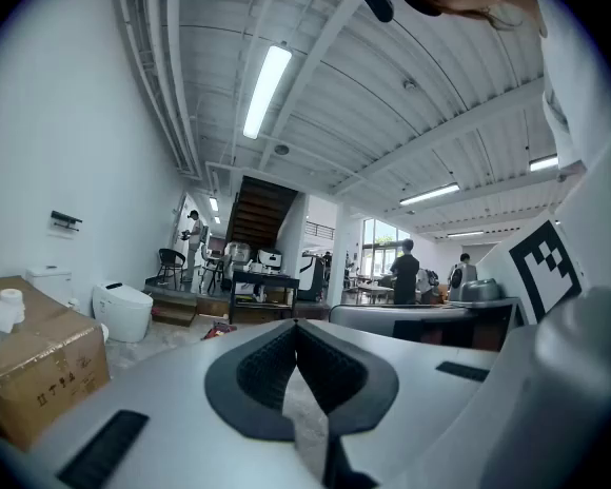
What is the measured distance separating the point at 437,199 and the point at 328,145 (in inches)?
109.54

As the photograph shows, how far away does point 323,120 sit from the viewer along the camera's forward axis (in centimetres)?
175.3

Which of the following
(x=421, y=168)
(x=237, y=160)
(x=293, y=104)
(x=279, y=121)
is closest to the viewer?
(x=293, y=104)

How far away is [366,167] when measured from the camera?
2.589 m

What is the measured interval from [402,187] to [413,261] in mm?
1697

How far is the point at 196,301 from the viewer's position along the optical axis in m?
2.126

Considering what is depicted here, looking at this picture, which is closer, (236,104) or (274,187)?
(236,104)

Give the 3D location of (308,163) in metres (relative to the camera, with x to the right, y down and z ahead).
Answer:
(0.063, -1.483, 2.744)

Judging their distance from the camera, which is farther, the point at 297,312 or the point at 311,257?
the point at 311,257

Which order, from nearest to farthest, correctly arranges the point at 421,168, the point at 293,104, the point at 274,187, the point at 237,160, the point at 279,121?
1. the point at 293,104
2. the point at 279,121
3. the point at 421,168
4. the point at 237,160
5. the point at 274,187

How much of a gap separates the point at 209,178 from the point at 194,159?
77.3cm

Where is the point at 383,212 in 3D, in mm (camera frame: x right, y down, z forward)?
(2171, -878, 4151)

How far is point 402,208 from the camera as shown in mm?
3739

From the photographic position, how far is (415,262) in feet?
7.112

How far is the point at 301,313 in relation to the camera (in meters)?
2.952

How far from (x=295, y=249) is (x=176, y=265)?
242.9 centimetres

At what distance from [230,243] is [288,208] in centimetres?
165.7

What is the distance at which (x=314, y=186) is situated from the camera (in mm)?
3216

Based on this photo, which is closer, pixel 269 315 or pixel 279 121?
pixel 279 121

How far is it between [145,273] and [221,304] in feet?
4.691

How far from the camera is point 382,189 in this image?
3056 millimetres

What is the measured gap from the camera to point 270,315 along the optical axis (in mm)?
2678

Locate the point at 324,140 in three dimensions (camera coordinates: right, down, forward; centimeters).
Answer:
(30.8, -154.0, 211.8)
